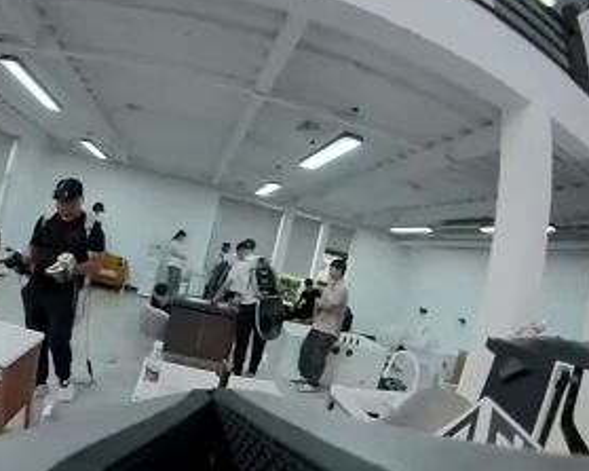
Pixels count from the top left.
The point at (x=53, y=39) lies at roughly 203 cm from the camera.
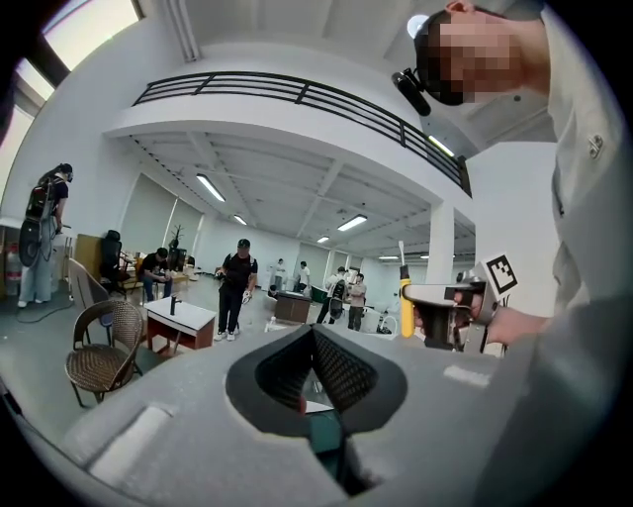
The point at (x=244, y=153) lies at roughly 201 cm from the camera.
